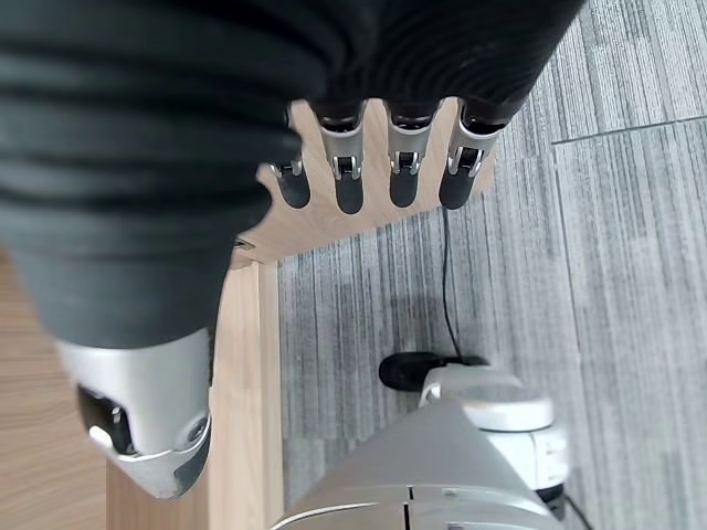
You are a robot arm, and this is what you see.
Which object, the spot at pixel (590,391) or the spot at pixel (484,62), has more distance to the camera?
Answer: spot at pixel (590,391)
Okay, the spot at pixel (181,332) versus the spot at pixel (256,261): which one's closer to the camera?
Answer: spot at pixel (181,332)
Am I right that the spot at pixel (391,48) is closer to the camera than the spot at pixel (665,459), or not? (yes/no)
Answer: yes
